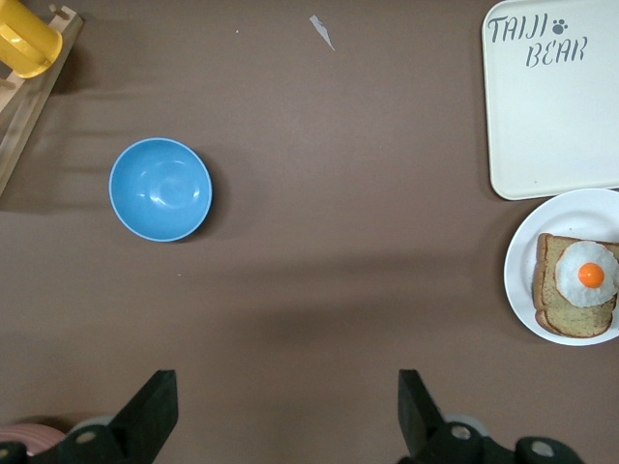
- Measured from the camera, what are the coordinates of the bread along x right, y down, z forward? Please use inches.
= 13.8, 4.5, 20.2
